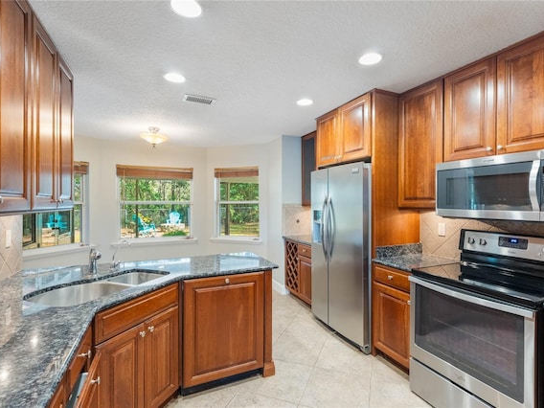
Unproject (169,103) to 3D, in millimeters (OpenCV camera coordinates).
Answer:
(-1017, -994, 2967)

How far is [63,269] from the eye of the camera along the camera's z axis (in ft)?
7.63

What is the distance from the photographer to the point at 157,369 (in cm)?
192

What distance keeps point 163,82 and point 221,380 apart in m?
2.43

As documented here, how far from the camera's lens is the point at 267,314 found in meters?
2.34

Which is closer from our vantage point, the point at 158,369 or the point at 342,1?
the point at 342,1

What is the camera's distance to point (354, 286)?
270 cm

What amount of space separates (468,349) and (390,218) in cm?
119

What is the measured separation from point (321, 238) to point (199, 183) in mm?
2930

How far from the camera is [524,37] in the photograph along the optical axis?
5.64ft

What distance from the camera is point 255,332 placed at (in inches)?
91.0

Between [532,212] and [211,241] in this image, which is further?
[211,241]

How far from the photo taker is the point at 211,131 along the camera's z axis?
4.12 metres

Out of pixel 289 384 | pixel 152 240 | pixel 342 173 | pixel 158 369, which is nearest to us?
pixel 158 369

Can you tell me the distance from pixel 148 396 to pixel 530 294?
2258 millimetres

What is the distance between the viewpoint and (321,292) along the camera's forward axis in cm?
322

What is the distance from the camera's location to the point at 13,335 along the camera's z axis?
121 cm

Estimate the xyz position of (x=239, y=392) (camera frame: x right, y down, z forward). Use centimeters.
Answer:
(-23, 140, 219)

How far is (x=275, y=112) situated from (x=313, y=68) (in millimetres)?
1118

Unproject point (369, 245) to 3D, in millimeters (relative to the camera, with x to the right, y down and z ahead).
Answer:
(879, 376, 2606)

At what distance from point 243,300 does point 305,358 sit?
0.92m

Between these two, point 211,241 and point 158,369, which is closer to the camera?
point 158,369

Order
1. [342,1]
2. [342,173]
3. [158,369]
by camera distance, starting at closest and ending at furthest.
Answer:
1. [342,1]
2. [158,369]
3. [342,173]
